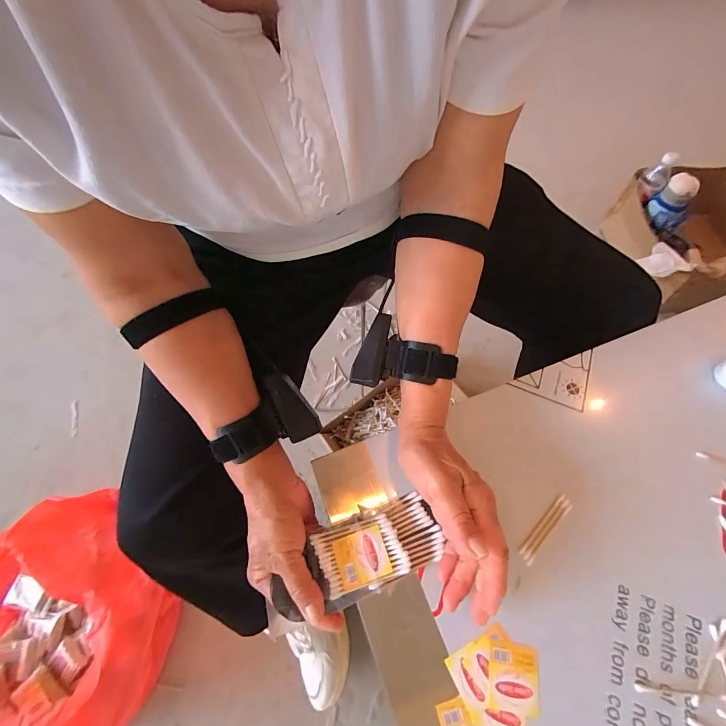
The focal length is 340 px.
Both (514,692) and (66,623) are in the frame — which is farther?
(66,623)

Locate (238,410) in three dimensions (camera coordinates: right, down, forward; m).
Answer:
(-0.110, 0.042, 0.300)

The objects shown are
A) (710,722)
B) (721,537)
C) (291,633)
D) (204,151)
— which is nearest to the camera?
(204,151)

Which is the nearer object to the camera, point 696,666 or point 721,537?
point 696,666

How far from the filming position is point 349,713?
0.60m

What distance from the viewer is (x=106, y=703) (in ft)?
1.67

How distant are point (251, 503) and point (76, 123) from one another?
0.27 m

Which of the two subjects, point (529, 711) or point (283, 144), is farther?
point (529, 711)

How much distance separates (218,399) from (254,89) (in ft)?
0.72

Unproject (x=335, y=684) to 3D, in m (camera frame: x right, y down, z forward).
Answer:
(-0.044, 0.518, 0.550)

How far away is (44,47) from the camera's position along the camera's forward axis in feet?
0.45

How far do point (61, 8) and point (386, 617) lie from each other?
0.41 metres

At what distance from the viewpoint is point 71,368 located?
1014mm

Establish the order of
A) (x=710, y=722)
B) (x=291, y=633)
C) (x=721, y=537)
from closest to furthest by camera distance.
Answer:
(x=710, y=722), (x=721, y=537), (x=291, y=633)

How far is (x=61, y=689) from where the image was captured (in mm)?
550

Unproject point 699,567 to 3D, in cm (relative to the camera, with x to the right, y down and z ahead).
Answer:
(30.0, 18.2, 30.4)

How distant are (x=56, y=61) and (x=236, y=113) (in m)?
0.07

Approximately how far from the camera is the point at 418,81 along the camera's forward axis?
190mm

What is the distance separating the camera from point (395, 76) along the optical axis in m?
0.19

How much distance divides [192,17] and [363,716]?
0.91 m

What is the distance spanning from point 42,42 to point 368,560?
366 mm

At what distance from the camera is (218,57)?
0.17 meters

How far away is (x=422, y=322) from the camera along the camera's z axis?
0.991 feet
